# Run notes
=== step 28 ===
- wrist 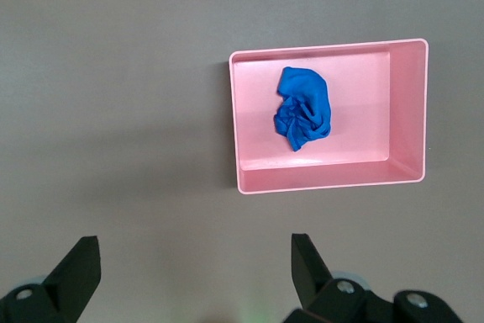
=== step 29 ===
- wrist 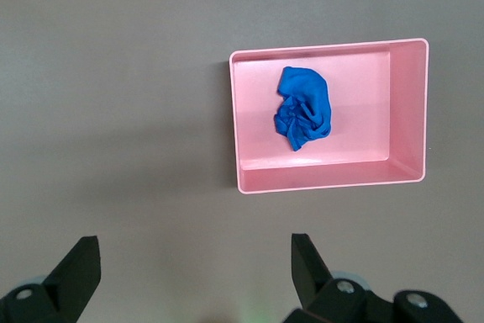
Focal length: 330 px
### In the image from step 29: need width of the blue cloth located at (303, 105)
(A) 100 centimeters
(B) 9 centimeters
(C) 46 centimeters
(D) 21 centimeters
(B) 9 centimeters

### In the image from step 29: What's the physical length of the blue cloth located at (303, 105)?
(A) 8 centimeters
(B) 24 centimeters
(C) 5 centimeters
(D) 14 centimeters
(D) 14 centimeters

